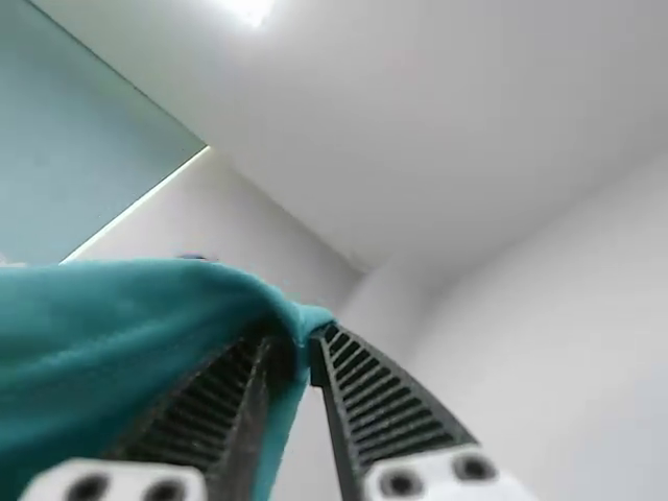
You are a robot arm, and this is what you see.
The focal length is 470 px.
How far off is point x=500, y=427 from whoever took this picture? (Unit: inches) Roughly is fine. 28
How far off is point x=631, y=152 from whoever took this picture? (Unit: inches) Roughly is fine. 31
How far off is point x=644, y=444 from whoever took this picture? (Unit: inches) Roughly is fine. 19
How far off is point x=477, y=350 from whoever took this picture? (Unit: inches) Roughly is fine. 36
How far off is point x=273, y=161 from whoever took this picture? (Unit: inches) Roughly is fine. 48
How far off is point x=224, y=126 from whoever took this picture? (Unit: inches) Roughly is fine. 48
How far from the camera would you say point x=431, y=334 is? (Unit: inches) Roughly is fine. 45
